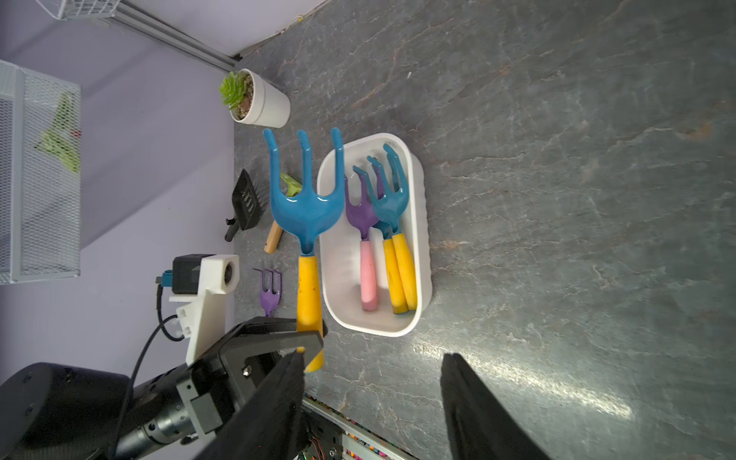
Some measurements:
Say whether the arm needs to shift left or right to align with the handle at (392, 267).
Right.
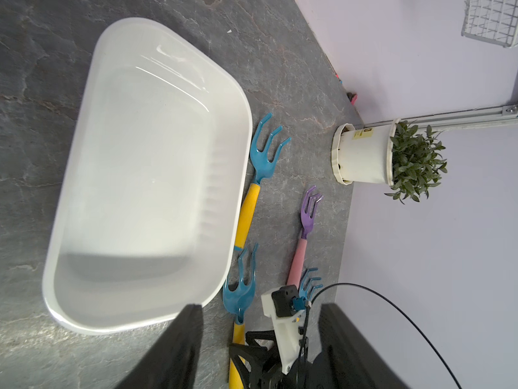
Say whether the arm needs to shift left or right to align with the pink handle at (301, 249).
Right.
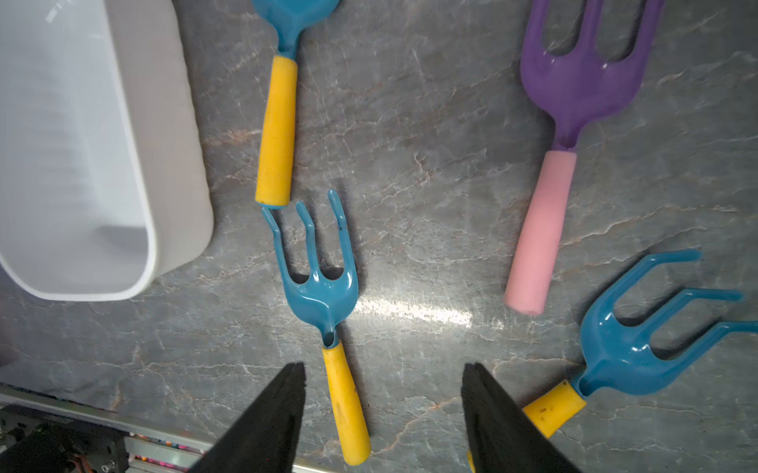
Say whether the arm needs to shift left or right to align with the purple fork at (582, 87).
Right.
